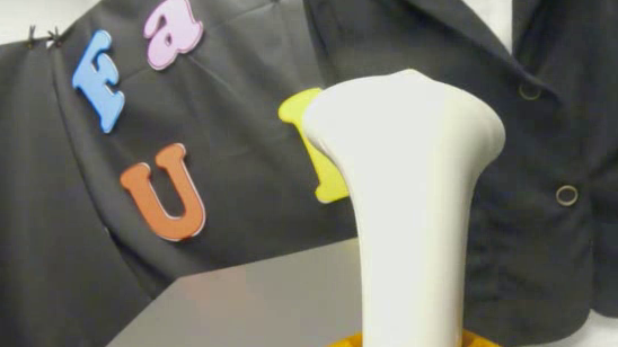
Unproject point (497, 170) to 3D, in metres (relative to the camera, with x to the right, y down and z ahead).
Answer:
(0.190, -0.005, 0.335)

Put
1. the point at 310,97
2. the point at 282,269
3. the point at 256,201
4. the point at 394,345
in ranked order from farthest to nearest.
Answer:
the point at 256,201
the point at 310,97
the point at 282,269
the point at 394,345

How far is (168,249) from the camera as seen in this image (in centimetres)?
109.2

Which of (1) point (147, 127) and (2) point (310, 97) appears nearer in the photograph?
(2) point (310, 97)

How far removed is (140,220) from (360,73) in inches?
38.58

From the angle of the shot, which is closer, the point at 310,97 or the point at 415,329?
the point at 415,329

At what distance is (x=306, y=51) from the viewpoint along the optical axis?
861mm

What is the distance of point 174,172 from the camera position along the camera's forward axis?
3.368 ft

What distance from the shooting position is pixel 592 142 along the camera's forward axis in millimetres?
290

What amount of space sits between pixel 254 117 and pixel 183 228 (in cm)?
44.6

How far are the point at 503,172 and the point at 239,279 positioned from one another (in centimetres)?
50.0

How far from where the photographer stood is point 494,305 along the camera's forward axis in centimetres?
35.7

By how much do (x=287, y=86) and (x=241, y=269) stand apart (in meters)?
0.51

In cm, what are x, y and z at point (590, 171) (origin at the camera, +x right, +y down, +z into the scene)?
(28.7, -0.5, 29.5)

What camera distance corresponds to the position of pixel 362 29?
1.233 ft

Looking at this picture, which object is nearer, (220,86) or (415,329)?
(415,329)

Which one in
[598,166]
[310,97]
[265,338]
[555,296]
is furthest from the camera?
[310,97]

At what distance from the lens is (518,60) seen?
30.7 cm

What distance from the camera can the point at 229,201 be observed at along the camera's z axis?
100.8cm

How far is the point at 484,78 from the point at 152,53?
0.96 m

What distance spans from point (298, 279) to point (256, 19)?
0.73 metres

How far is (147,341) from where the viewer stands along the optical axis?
0.49 meters

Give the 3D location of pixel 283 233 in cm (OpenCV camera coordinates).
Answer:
(-7.5, 18.7, 99.6)
